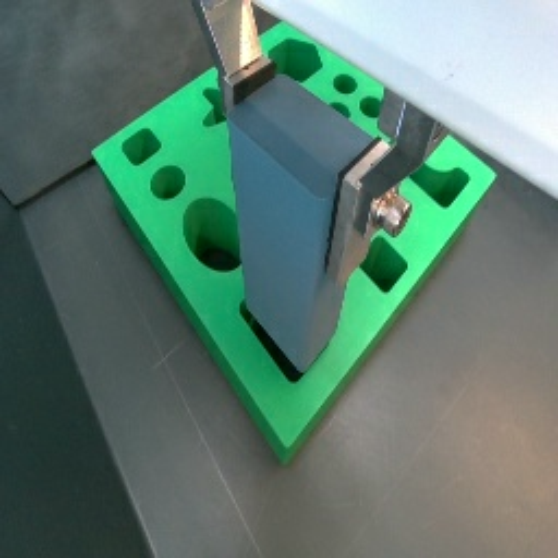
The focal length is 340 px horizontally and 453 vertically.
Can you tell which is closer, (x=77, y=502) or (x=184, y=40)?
(x=77, y=502)

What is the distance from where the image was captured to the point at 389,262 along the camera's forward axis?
25.0cm

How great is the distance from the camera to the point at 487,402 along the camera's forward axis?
0.809 feet

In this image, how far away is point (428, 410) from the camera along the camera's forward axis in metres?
0.244

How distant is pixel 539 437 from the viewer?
0.237 m

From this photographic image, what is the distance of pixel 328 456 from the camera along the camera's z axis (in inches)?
9.10

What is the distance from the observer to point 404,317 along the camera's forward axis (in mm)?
273

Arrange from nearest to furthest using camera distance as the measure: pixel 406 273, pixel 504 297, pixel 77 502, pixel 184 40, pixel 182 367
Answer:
pixel 77 502
pixel 406 273
pixel 182 367
pixel 504 297
pixel 184 40

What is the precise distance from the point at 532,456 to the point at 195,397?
0.776ft

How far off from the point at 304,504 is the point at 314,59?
29.8 cm

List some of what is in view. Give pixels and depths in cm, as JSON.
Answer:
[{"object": "small light blue-grey rectangular block", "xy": [295, 229], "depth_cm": 13.3}]

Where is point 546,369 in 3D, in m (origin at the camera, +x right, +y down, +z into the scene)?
(0.208, 0.050, 0.257)

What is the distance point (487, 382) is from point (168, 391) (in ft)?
0.773

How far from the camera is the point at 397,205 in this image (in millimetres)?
111

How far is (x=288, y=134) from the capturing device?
12.8 cm

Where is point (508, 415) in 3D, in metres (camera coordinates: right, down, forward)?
(0.170, 0.072, 0.243)

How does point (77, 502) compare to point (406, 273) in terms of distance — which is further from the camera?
point (406, 273)

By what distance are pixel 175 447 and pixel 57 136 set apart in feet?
0.804
